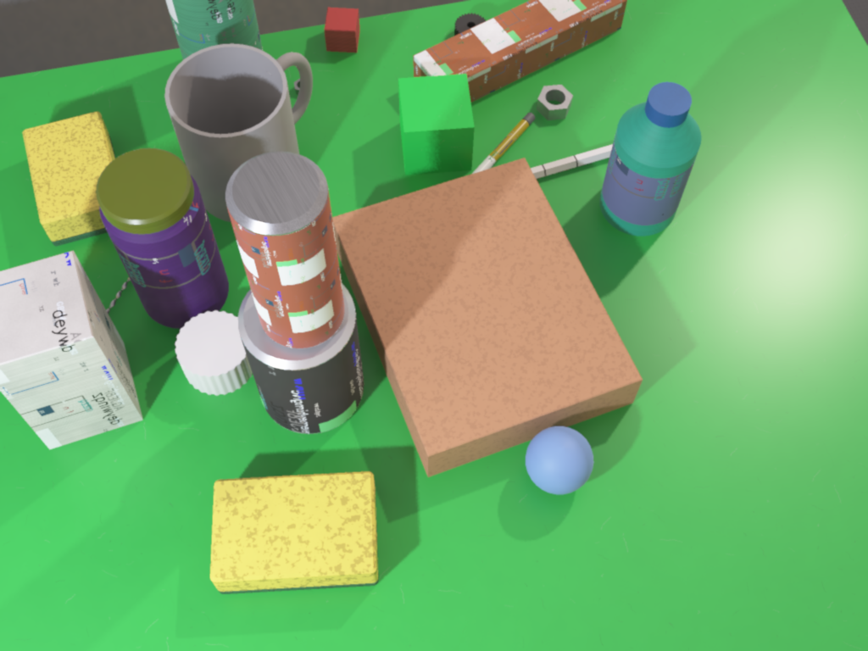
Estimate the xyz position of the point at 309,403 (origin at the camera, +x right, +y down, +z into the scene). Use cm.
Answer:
(-8.2, 5.2, 68.9)

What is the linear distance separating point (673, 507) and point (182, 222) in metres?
0.378

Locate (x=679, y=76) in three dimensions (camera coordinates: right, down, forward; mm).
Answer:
(210, -213, 897)

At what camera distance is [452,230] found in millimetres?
772

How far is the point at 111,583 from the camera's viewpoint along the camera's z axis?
2.251 ft

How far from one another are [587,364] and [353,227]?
199 mm

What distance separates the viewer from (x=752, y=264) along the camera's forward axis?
80.7 centimetres

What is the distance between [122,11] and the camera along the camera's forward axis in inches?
47.42

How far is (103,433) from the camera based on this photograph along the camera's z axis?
29.00 inches

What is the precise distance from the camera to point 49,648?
666 millimetres

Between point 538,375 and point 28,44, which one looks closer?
point 538,375

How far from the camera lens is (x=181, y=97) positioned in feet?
2.551

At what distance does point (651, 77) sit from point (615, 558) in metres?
0.423

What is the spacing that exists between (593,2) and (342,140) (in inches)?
9.65

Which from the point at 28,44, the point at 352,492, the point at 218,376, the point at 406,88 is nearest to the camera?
the point at 352,492

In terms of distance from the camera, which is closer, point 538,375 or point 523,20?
point 538,375

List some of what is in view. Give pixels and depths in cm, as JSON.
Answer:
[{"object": "mug", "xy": [233, 105], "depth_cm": 82.5}, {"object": "can", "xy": [287, 247], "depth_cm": 54.2}]

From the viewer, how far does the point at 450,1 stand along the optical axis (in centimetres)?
130.8
